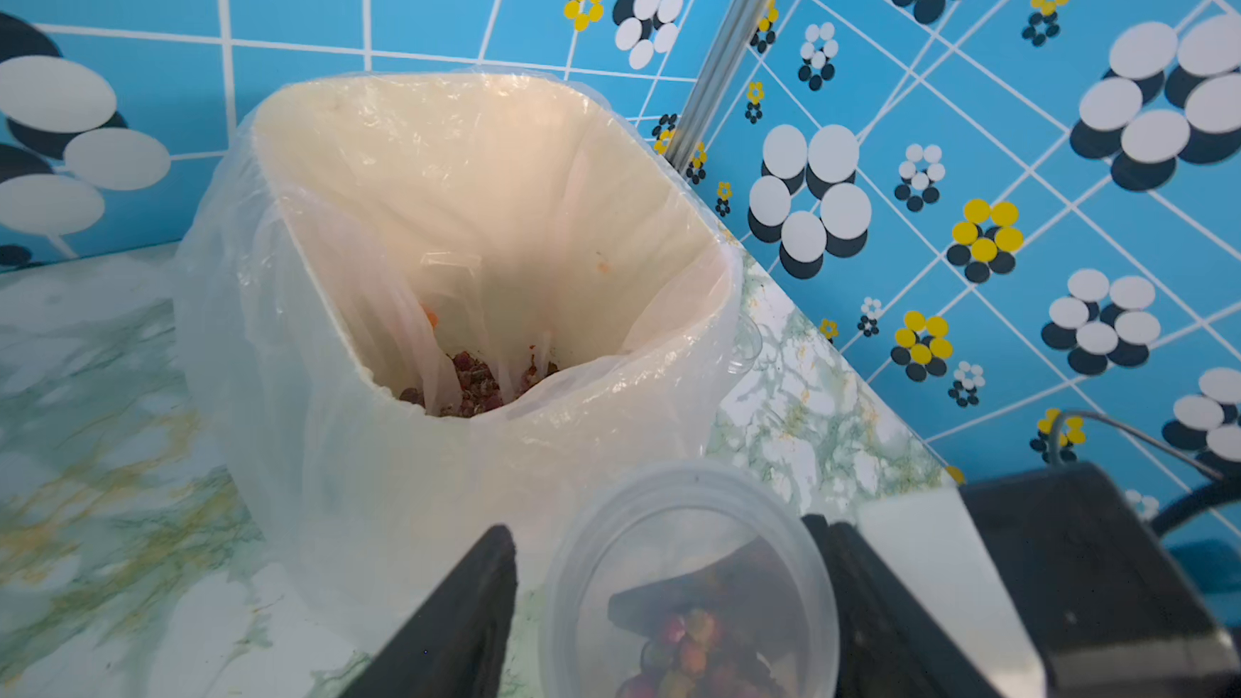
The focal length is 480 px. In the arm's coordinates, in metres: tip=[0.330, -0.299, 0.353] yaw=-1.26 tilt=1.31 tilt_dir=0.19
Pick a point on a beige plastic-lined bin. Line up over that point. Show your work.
Beige plastic-lined bin: at (723, 293)
Going straight down, the gripper lands: below the picture
Error right in the picture ≈ 0.069 m
Error up in the picture ≈ 0.156 m
Picture right, in the arm's axes = (cos(yaw), sin(yaw)) = (cos(-1.26), sin(-1.26)) = (0.306, -0.952)
Picture up, in the arm's axes = (-sin(yaw), cos(yaw)) = (0.952, 0.306)
Move = error right × picture right + error up × picture up = 0.069 × (0.306, -0.952) + 0.156 × (0.952, 0.306) = (0.170, -0.018) m
New position = tip + move = (0.330, -0.299) + (0.170, -0.018) = (0.500, -0.317) m
Length of the move = √(0.170² + (-0.018)²) = 0.171 m
Already lined up (within 0.02 m)? 0.171 ≥ 0.02, so no
